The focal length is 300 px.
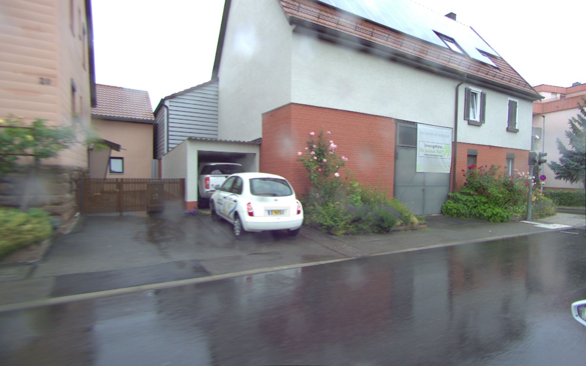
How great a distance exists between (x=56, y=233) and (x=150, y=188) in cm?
374

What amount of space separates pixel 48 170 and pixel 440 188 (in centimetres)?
1383

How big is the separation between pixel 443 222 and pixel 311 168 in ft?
18.7

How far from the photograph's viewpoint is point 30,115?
629 centimetres

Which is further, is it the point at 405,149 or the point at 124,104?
the point at 124,104

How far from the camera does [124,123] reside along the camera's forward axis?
17.3 meters

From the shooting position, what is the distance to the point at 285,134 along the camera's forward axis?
9.75 meters

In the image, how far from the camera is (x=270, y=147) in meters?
10.6

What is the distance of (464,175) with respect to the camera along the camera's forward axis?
13.7 m

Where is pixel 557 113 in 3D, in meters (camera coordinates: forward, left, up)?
(33.73, -29.44, 7.74)

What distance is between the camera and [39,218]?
16.2ft

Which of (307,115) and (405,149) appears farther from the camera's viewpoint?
(405,149)

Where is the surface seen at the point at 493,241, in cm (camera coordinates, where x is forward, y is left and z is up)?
(1277, -843, -231)

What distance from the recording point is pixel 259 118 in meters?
11.4

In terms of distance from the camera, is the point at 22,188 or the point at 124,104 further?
the point at 124,104

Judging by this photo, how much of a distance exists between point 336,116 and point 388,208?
3.62 meters

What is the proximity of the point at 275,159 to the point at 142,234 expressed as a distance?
5.04 meters

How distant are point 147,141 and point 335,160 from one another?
44.1 feet

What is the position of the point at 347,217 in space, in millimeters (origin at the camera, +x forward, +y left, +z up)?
(8243, -1423, -851)

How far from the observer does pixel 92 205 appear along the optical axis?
9.26 m

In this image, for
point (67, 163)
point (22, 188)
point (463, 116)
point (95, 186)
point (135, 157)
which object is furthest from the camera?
point (135, 157)

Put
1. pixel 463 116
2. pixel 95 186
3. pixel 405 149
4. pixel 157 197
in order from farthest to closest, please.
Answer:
pixel 463 116
pixel 405 149
pixel 157 197
pixel 95 186

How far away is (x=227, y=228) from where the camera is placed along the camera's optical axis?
23.7ft
